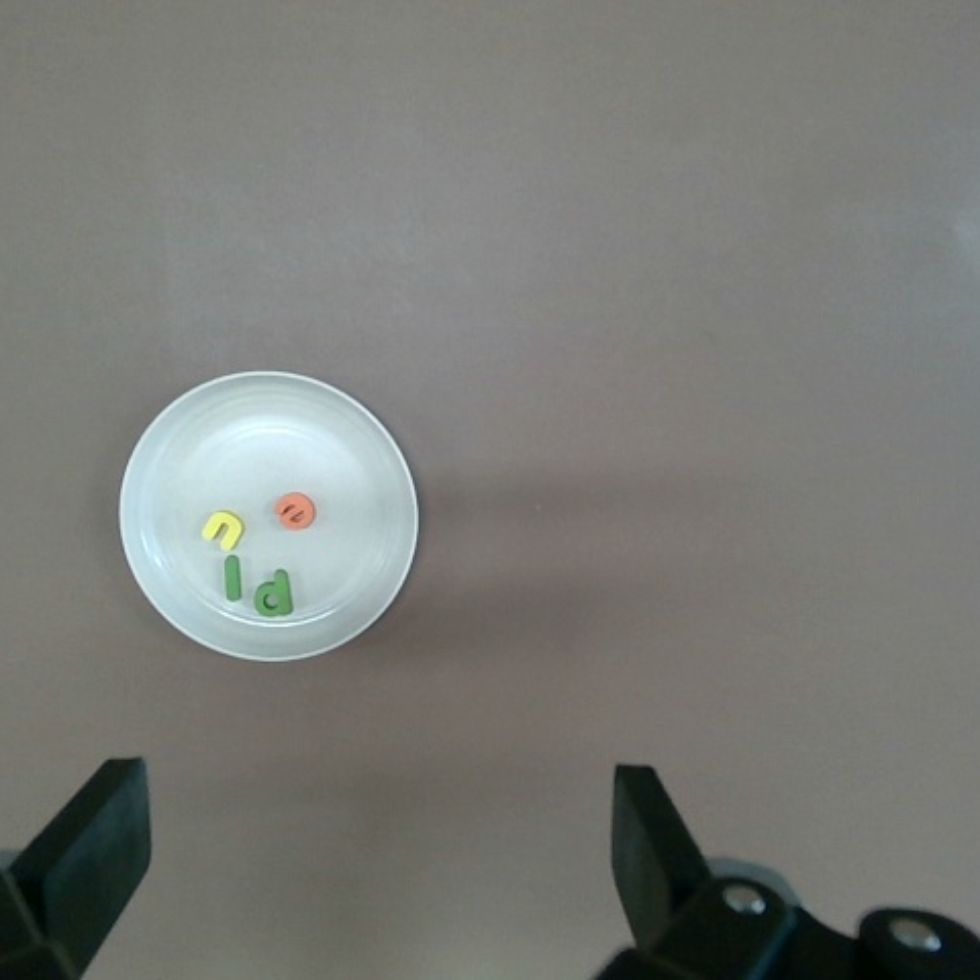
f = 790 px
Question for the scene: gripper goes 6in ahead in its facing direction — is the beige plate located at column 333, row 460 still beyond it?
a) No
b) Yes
b
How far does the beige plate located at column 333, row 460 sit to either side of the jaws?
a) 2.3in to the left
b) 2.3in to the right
a
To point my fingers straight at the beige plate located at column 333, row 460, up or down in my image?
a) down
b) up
b
